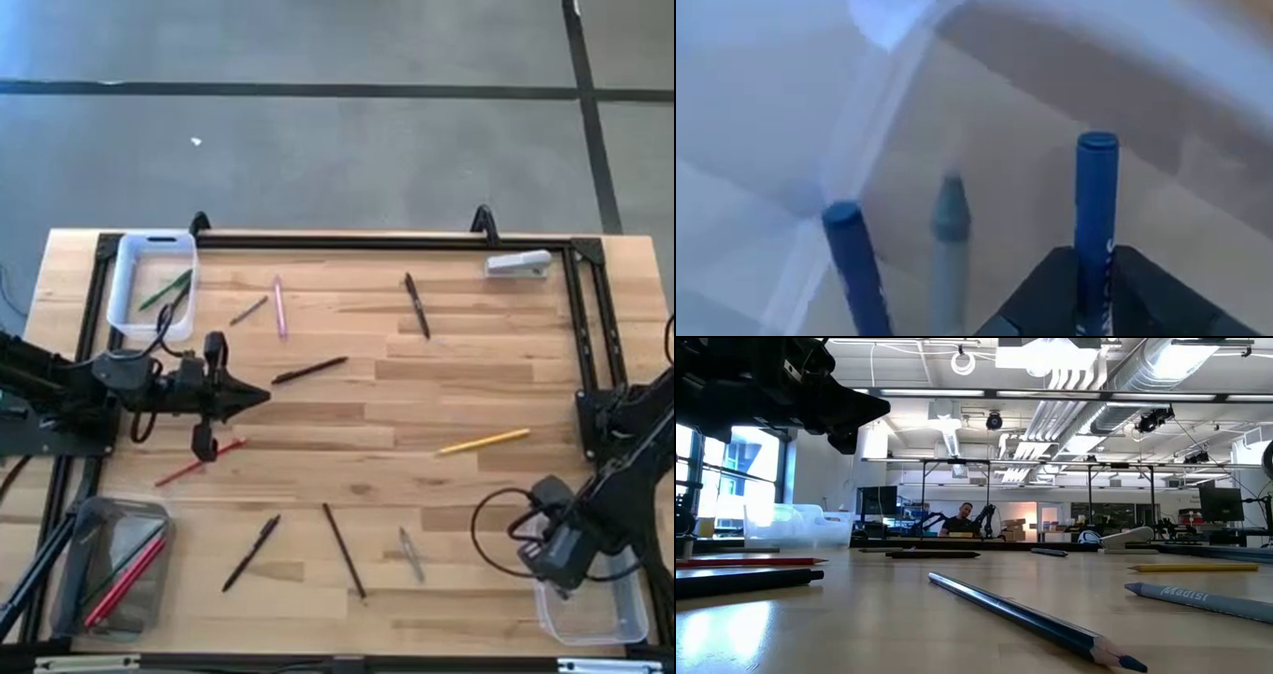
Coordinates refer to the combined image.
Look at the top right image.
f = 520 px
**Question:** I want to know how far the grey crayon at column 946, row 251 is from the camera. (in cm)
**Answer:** 11.9 cm from the camera.

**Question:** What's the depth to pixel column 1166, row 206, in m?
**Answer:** Estimated at 0.107 m.

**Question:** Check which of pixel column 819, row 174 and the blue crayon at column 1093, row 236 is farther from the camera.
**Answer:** Farther: pixel column 819, row 174

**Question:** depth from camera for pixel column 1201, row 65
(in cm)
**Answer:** Pixel column 1201, row 65 sits about 9.1 cm away.

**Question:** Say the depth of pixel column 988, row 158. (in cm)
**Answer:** Looks like 10.6 cm.

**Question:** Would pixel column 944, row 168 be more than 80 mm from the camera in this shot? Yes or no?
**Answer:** yes

